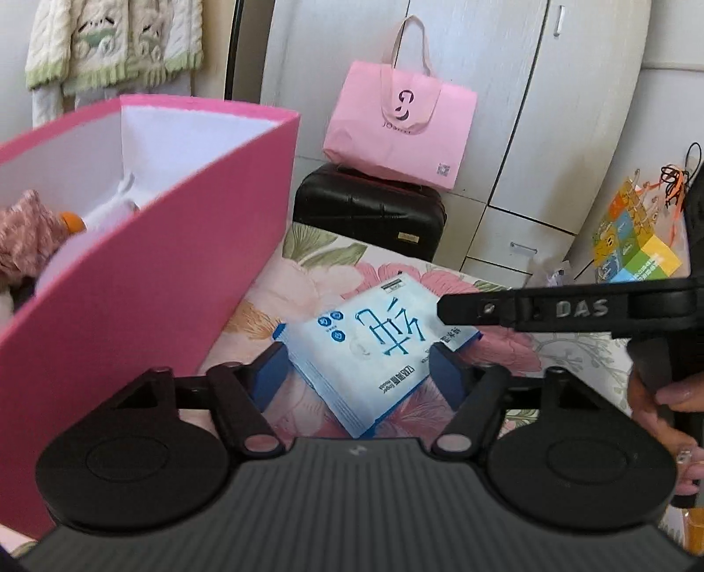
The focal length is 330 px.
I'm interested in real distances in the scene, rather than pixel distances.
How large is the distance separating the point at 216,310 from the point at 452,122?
689 mm

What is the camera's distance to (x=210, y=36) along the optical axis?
786 mm

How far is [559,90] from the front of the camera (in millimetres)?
661

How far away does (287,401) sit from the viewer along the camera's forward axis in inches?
6.57

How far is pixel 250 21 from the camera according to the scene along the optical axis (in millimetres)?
797

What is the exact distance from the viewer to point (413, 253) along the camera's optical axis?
752mm

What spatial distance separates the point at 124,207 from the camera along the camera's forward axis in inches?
7.17

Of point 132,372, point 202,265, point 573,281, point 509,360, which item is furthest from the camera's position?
point 573,281

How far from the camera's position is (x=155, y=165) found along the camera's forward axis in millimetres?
269

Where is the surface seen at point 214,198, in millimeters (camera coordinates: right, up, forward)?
(-65, 34, 139)

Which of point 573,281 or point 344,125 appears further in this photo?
point 573,281

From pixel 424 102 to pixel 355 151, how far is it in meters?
0.20

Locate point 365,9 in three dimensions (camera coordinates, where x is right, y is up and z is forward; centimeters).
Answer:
(2.6, 66.2, 63.4)

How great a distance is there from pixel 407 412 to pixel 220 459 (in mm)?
145

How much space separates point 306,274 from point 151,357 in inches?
6.06

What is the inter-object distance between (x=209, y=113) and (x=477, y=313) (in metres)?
0.25

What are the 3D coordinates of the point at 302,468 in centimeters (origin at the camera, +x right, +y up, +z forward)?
(-1.0, -3.6, 5.1)

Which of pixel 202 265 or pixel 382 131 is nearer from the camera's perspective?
pixel 202 265

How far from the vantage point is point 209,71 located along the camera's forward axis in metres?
0.86

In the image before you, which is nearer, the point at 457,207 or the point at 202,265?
the point at 202,265

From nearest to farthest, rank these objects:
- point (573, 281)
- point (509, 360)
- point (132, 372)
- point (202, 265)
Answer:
point (132, 372) < point (202, 265) < point (509, 360) < point (573, 281)

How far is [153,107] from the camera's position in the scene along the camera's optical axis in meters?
0.23

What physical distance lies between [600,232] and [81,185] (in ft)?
3.24
